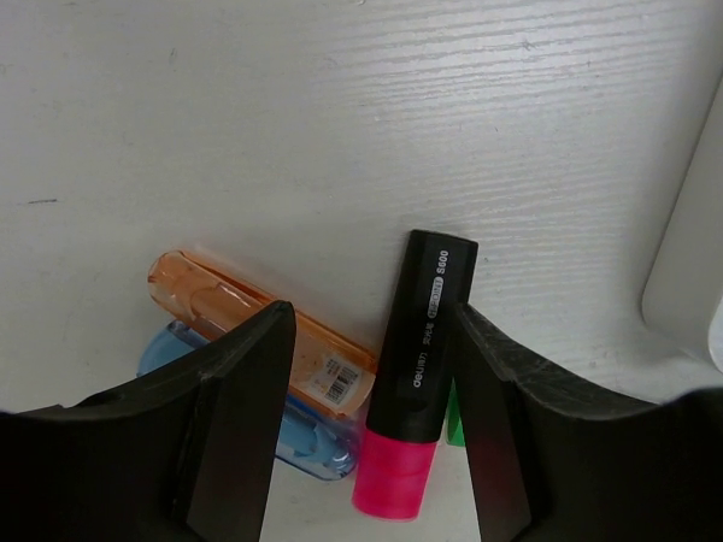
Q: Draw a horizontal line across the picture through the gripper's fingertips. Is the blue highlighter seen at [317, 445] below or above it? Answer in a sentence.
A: The blue highlighter seen at [317, 445] appears below the gripper's fingertips in the picture.
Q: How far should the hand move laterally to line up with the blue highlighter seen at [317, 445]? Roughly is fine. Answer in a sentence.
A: The left/right displacement of the blue highlighter seen at [317, 445] relative to the tool tip is 2cm to the left.
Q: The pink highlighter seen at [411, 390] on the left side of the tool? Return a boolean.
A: false
